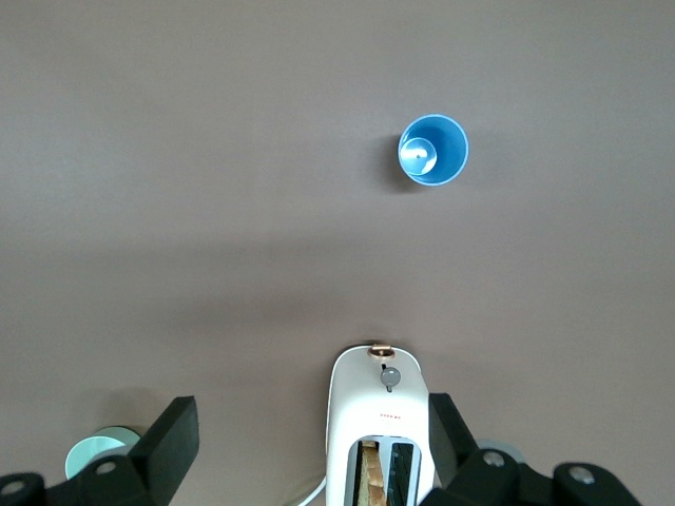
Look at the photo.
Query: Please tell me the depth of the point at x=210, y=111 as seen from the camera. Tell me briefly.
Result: Maybe 0.579 metres.
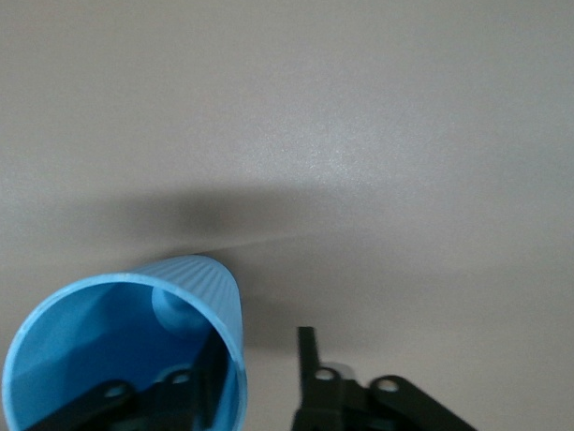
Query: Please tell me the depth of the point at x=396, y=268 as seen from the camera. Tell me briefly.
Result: Maybe 0.230 metres.
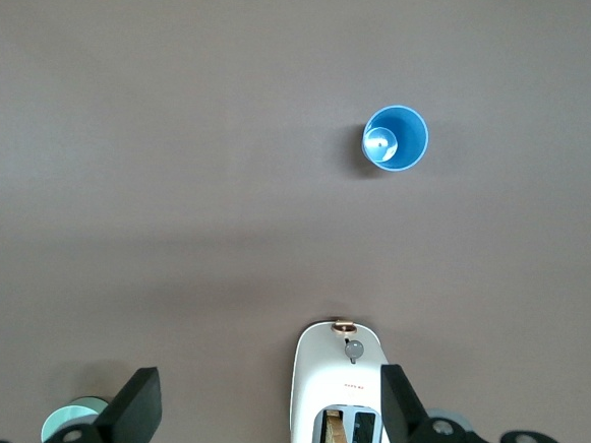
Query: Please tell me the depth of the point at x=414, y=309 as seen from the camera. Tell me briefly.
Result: Maybe 0.639 metres.
